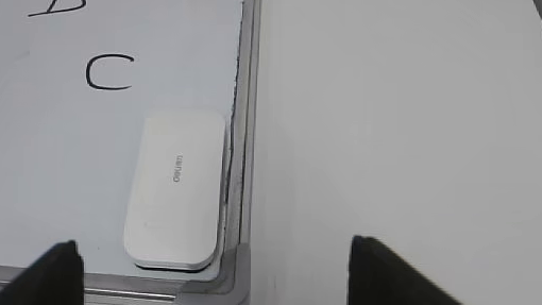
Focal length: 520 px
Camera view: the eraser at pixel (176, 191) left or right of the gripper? From what I can see, left.
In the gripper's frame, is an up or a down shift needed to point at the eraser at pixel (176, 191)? Shift down.
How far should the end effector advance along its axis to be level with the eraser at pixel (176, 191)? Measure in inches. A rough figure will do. 9 inches along the approach axis.
